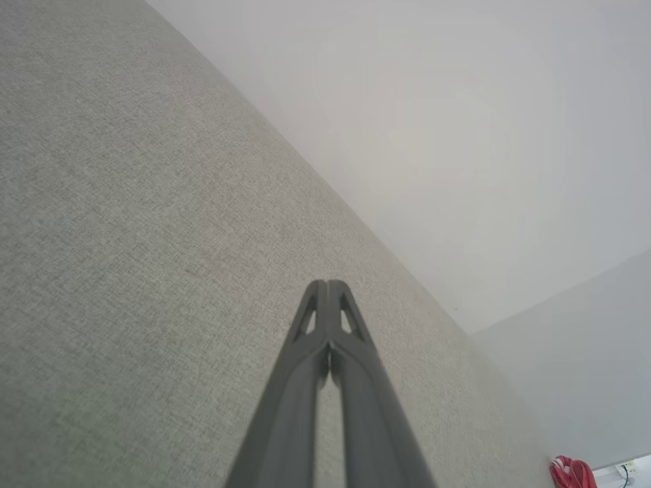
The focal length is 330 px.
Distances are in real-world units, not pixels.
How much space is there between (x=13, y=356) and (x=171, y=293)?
0.07m

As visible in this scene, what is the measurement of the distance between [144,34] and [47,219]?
27.1cm

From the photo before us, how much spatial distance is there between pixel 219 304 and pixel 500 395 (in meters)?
0.42

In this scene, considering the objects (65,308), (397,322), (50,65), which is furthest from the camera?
(397,322)

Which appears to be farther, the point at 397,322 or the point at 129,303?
the point at 397,322

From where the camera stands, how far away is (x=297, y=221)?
1.052 ft

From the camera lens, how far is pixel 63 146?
190mm

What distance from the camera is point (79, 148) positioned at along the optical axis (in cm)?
19.7

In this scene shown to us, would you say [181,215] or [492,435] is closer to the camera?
[181,215]

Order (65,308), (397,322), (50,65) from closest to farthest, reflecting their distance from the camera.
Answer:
(65,308) < (50,65) < (397,322)

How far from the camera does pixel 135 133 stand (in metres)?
0.23

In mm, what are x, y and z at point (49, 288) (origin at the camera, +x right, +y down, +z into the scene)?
(-125, 20, 150)

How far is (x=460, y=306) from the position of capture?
2.575ft

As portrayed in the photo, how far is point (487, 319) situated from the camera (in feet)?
2.59

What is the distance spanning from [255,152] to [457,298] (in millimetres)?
617

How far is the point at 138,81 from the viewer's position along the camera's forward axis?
27.5 centimetres

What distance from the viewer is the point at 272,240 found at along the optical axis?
27.6cm

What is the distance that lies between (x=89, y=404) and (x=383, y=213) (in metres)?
0.60

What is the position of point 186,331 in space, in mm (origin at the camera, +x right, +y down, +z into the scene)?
(-77, 49, 186)

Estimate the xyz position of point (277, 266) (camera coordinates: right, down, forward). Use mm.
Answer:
(-38, 18, 261)

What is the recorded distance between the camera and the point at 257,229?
27.1 centimetres

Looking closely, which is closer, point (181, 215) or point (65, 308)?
point (65, 308)

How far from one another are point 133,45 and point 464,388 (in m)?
0.49
